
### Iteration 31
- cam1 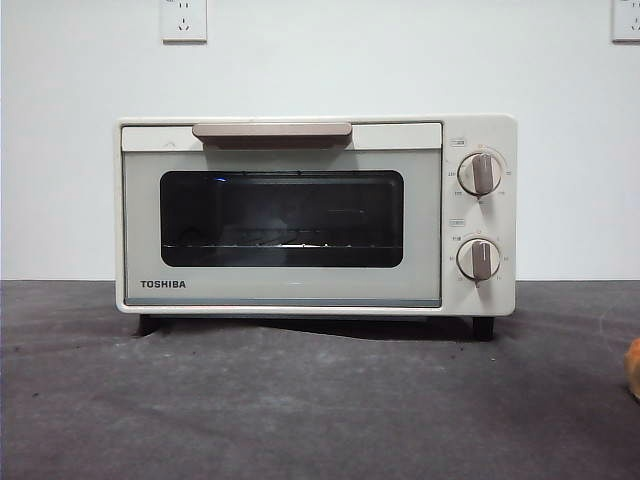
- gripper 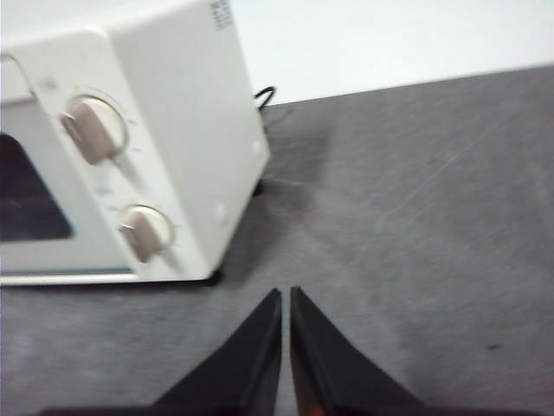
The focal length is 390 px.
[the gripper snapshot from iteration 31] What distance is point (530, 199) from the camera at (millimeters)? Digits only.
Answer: 335
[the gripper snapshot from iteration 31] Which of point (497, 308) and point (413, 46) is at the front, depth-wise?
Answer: point (497, 308)

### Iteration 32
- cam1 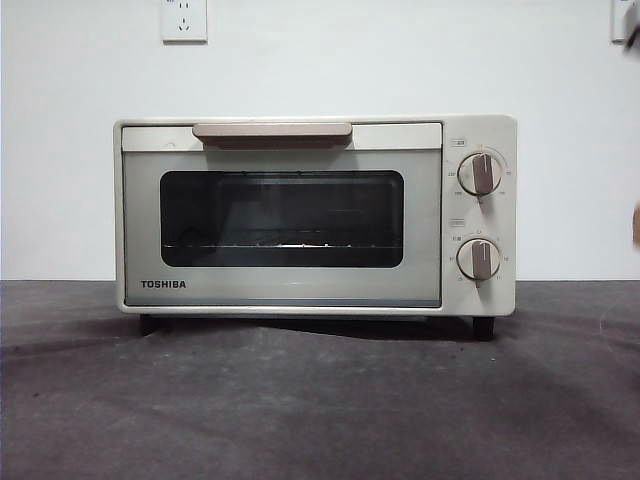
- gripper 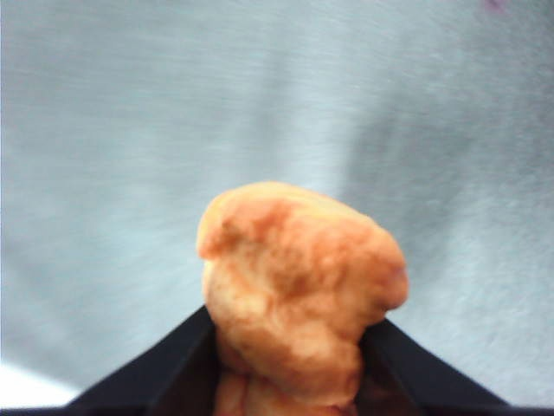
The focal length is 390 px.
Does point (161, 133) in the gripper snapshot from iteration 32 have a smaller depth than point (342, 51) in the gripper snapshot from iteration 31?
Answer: Yes.
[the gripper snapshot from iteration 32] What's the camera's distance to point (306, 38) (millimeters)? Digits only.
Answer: 210

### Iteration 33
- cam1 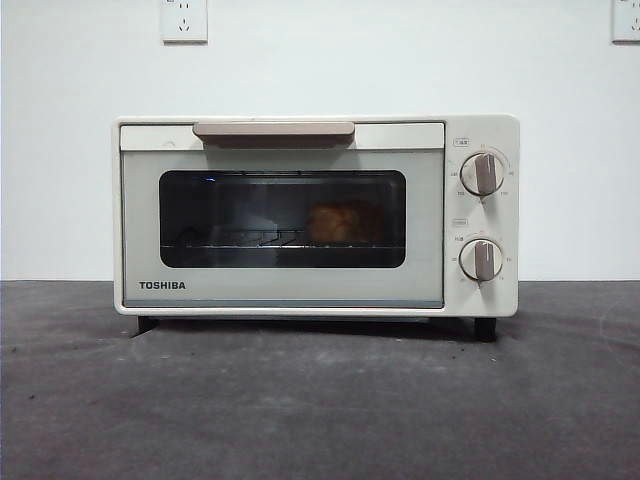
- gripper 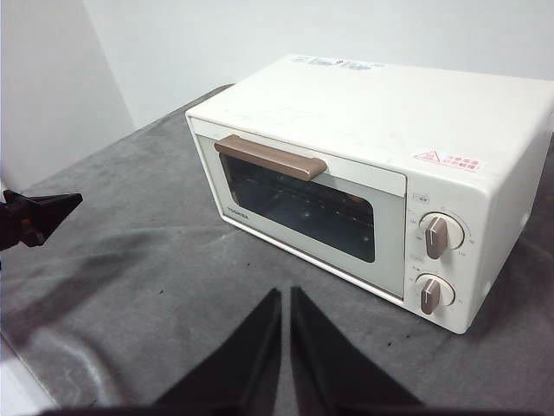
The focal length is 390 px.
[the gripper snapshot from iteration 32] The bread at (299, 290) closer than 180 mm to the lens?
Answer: Yes.
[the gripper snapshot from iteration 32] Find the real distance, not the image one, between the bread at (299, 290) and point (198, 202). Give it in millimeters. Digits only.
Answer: 162
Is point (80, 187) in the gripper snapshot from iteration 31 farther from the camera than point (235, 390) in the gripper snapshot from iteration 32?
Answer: Yes.
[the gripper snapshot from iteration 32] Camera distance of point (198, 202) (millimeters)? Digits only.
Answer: 232
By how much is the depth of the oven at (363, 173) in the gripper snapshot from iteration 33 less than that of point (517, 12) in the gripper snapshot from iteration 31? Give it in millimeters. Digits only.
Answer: 224
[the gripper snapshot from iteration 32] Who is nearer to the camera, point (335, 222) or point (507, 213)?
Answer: point (335, 222)
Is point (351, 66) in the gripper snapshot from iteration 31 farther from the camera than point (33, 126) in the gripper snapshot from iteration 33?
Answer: No.
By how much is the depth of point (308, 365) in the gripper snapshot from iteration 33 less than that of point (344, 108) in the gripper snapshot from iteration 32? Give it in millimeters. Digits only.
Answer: 122
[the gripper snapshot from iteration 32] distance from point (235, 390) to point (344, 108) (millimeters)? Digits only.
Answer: 158
